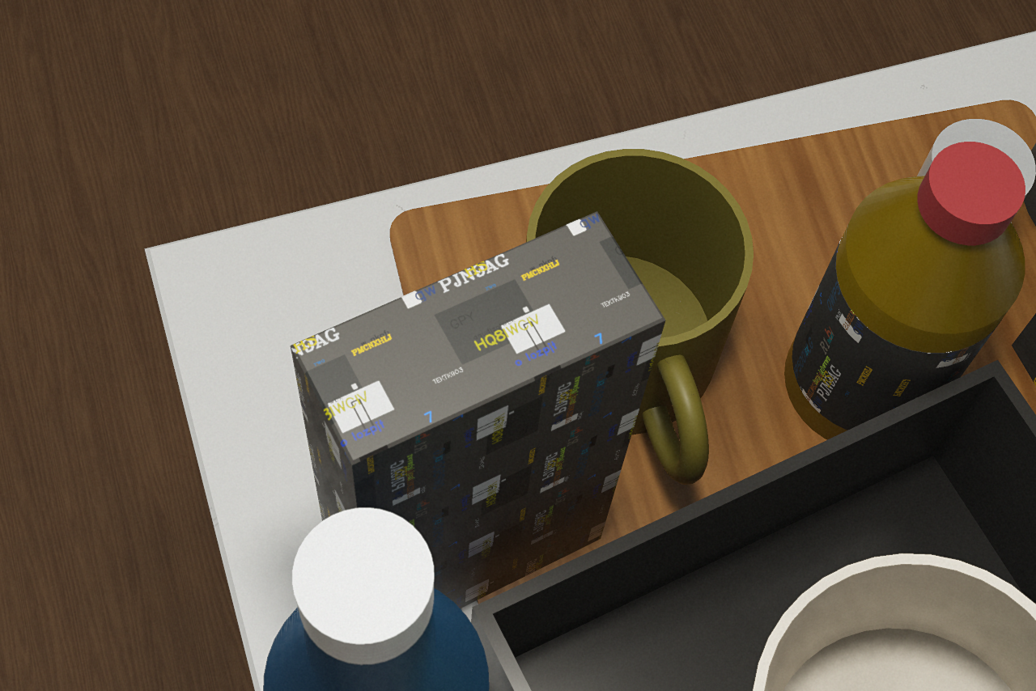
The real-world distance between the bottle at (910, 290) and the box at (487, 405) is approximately 169 mm.
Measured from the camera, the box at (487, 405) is 408 mm away.
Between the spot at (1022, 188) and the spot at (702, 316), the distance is 163 mm.
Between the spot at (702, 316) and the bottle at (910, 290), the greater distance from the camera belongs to the spot at (702, 316).
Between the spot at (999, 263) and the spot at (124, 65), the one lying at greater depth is the spot at (124, 65).
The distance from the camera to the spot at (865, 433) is 522 mm.
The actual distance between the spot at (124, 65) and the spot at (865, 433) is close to 1288 mm.
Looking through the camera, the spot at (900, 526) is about 585 mm away.
